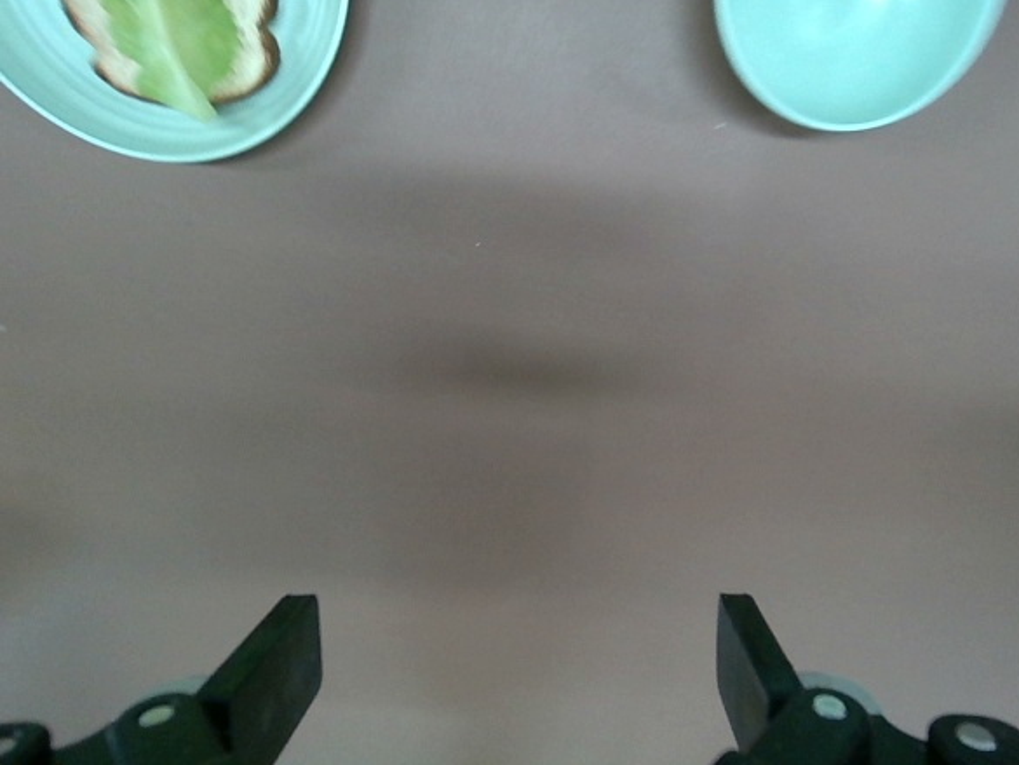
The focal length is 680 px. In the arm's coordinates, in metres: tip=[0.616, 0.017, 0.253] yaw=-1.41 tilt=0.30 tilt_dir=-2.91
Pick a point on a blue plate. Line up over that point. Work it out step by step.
Blue plate: pixel (44, 54)
Where the gripper would land: (534, 291)
Offset right in the picture ≈ -0.246 m
Offset up in the picture ≈ 0.136 m
Picture right, in the arm's axes = (cos(yaw), sin(yaw)) = (cos(-1.41), sin(-1.41)) = (0.160, -0.987)
Picture up, in the arm's axes = (-sin(yaw), cos(yaw)) = (0.987, 0.160)
Move = offset right × picture right + offset up × picture up = -0.246 × (0.160, -0.987) + 0.136 × (0.987, 0.160) = (0.095, 0.265) m
Goal = tip + move = (0.616, 0.017) + (0.095, 0.265) = (0.711, 0.282) m
Distance to move = √(0.095² + 0.265²) = 0.282 m
Lined up already (within 0.02 m)? 0.282 ≥ 0.02, so no
